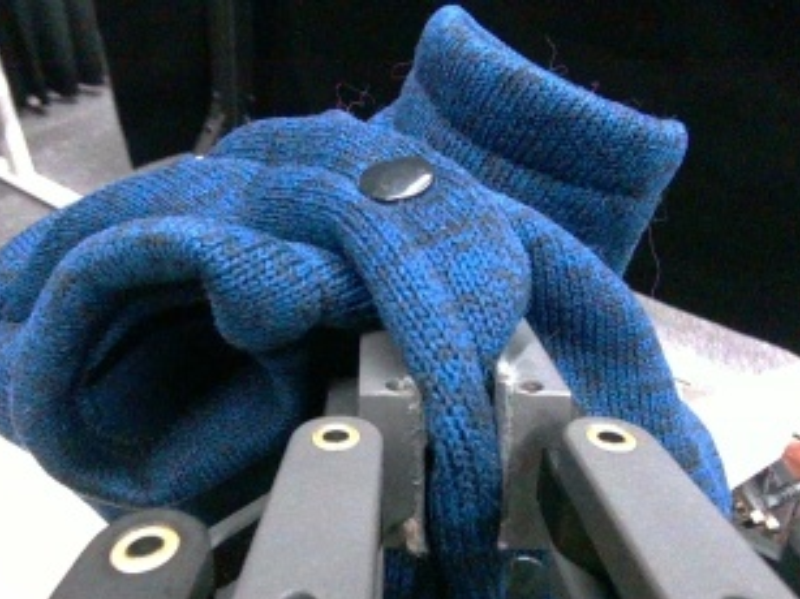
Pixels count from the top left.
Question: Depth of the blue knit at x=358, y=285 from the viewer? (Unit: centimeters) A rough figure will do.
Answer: I'd estimate 9 centimeters.

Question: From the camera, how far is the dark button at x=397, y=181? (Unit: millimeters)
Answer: Depth: 95 millimeters.

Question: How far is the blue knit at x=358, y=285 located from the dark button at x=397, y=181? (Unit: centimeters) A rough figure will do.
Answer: Close to 2 centimeters.

